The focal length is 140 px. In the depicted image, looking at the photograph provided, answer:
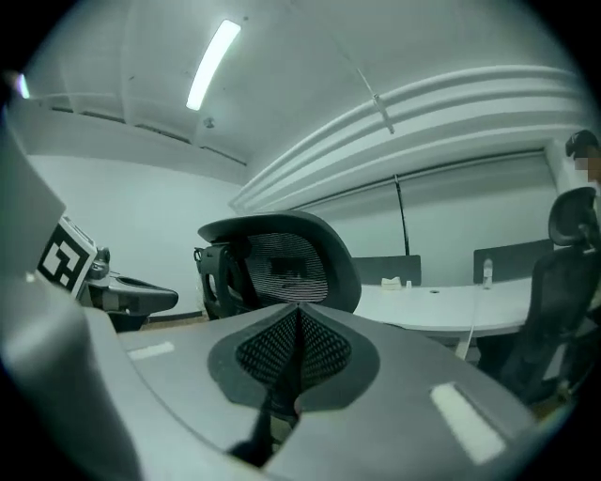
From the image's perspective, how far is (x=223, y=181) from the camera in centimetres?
231.1

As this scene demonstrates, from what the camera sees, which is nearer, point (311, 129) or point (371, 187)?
point (371, 187)

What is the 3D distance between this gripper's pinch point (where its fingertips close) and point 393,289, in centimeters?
108.1

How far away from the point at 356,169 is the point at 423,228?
86.0 centimetres

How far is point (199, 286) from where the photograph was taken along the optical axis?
3.890ft

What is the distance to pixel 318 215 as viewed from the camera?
184.1 centimetres

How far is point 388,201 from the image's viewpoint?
1251 millimetres

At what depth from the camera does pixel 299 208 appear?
2.079 m

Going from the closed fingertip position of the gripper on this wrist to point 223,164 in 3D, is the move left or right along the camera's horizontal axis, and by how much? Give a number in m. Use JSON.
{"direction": "left", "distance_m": 1.475}

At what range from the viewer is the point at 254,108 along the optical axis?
1.566 meters

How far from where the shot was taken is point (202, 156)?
6.661 feet

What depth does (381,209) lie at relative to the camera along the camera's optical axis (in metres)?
1.300

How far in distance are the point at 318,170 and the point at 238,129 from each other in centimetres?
169.2

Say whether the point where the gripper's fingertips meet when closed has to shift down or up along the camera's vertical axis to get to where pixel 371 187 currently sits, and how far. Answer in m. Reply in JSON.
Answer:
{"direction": "up", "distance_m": 0.578}

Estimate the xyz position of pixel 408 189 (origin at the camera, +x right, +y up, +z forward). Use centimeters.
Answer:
(100.8, 45.1, 110.5)

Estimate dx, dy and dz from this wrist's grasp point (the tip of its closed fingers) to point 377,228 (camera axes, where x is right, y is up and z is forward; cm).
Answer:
(77.9, 14.0, 121.9)

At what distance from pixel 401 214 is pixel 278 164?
51.89 inches

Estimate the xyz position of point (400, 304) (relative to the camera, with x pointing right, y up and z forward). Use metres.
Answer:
(0.546, -0.371, 0.645)

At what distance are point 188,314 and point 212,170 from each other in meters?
2.430

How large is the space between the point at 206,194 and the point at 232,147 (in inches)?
42.63

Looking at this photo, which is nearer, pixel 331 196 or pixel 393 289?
pixel 393 289

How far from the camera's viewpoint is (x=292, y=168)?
1.449 meters

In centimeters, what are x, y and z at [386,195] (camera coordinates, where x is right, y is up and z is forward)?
(85.0, 41.5, 126.5)

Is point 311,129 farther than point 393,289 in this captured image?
Yes

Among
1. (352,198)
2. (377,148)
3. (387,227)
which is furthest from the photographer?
(352,198)

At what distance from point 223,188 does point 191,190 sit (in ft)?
1.901

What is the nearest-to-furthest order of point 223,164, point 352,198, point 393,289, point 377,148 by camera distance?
point 393,289
point 377,148
point 352,198
point 223,164
